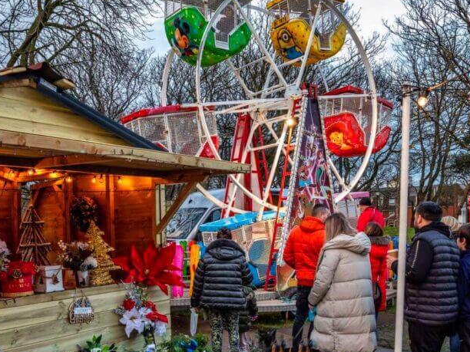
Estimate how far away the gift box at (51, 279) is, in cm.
425.4
